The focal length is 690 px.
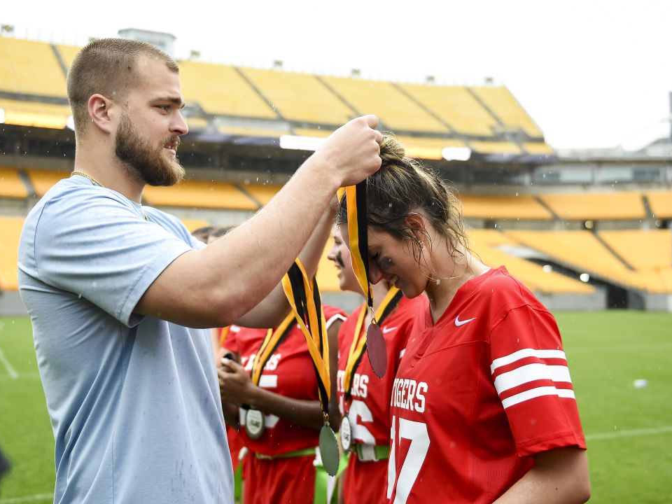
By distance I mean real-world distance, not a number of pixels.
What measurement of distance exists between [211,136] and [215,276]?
28.9m

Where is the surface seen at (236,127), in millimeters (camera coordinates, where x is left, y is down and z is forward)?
(4709, -5870, 32526)

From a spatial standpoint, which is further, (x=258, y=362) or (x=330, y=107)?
(x=330, y=107)

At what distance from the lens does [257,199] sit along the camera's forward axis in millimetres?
31389

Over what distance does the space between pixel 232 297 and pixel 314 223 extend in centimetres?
22

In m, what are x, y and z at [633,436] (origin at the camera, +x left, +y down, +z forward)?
(-3.81, 2.36, 8.69)

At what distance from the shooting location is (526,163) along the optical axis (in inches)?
1525

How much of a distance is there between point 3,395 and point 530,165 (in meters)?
33.8

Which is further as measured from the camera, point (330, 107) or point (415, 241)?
point (330, 107)

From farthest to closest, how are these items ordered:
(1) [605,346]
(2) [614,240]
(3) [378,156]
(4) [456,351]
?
(2) [614,240]
(1) [605,346]
(4) [456,351]
(3) [378,156]

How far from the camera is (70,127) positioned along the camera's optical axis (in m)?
28.1

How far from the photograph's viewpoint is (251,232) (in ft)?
4.36

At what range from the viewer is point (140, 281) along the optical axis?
4.46ft

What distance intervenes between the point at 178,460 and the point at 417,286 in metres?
0.86

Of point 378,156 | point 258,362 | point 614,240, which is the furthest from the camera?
point 614,240

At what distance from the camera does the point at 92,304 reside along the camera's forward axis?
1.52 metres

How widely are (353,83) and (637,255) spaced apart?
1857 cm

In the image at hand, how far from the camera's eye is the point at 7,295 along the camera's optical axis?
2118cm

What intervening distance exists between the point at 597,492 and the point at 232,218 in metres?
24.0

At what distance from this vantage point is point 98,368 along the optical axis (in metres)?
1.53

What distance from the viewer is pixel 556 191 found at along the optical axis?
40.4 m

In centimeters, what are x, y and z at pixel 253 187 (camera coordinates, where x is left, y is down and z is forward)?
(388, -303, 3251)

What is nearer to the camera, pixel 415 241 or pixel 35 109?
pixel 415 241
